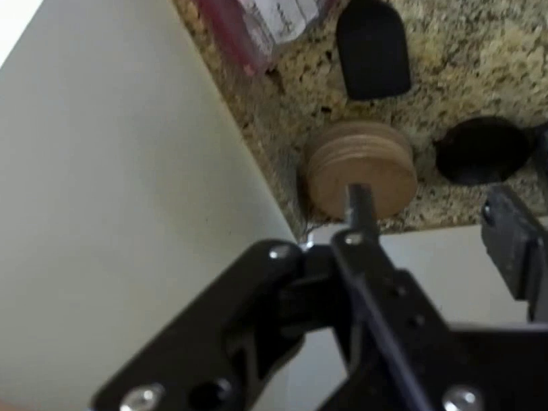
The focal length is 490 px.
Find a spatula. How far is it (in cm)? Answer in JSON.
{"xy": [373, 43], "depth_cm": 68.5}
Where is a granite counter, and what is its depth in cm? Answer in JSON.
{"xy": [534, 21], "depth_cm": 67.1}
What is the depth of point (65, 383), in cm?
31.6
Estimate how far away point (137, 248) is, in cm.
41.3
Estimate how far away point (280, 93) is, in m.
0.767
